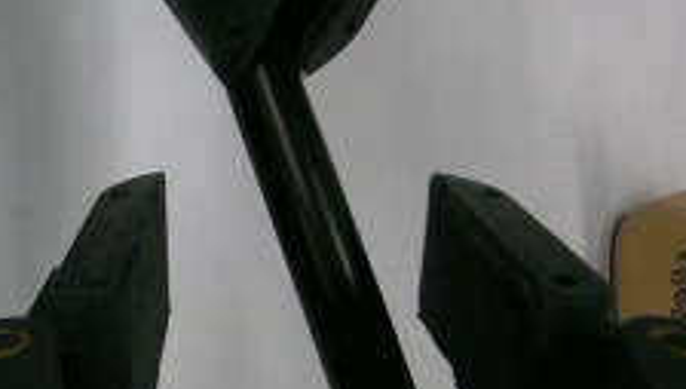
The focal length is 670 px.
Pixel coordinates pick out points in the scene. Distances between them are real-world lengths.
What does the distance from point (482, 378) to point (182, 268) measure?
11.9 cm

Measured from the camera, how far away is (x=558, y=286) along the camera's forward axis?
7.4cm

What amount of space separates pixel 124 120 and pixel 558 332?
141 millimetres

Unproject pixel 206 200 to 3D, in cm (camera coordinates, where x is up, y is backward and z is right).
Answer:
(-0.2, -19.3, -4.1)

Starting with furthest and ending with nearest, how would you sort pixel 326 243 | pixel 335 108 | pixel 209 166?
pixel 335 108 > pixel 209 166 > pixel 326 243

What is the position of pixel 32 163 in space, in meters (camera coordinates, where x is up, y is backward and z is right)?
(0.008, -0.165, -0.082)

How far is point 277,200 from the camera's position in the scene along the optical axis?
10.0cm

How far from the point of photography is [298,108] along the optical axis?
10.1cm

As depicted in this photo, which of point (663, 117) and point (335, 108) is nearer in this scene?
point (335, 108)

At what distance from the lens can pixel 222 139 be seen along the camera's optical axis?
19.8cm

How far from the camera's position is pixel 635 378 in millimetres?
67

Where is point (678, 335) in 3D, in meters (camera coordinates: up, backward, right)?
(-0.014, -0.072, 0.033)

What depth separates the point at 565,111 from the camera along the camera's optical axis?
0.950 ft

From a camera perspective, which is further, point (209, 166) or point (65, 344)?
point (209, 166)

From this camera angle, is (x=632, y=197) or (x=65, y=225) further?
(x=632, y=197)

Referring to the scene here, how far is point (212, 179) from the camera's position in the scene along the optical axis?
0.195m

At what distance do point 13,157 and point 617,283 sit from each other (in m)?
0.234

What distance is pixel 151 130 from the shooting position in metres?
0.185

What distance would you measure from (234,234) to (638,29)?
0.745ft

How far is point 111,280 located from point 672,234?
9.87 inches

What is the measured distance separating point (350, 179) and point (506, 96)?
0.084 m

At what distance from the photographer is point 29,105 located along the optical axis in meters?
0.166

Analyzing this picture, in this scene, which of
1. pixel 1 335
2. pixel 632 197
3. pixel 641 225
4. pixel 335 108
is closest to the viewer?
pixel 1 335
